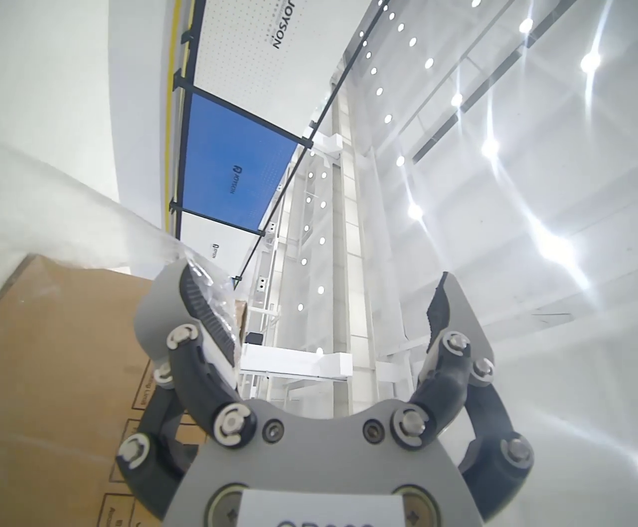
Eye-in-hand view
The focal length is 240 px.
Is the point at <428, 378> farther from the camera than the point at <134, 168>, or is it the other way around? Answer in a sentence.
The point at <134, 168> is further away.
Is the point at <292, 66> farther from the camera than the point at <477, 359>, or is it the other way around? Answer in a sentence.
The point at <292, 66> is further away.
Is the point at <78, 434> farther from the camera than the point at <457, 319>, or is it the other way around? Answer in a sentence.
The point at <78, 434> is further away.
Can you measure the point at <428, 378> to the point at <292, 66> (inches)? Roughly is fine. Tell me briefly.
Close to 88 inches.
